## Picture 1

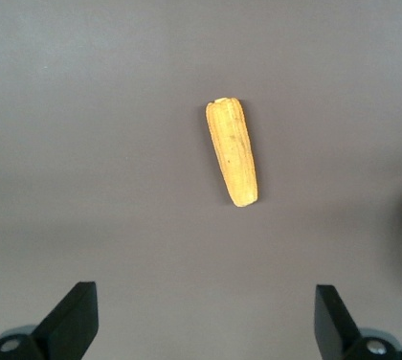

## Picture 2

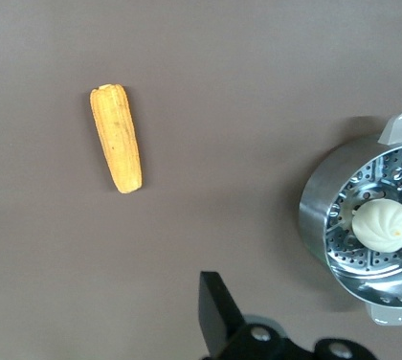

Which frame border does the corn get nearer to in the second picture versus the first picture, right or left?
Left
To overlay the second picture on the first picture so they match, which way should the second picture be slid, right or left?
Right
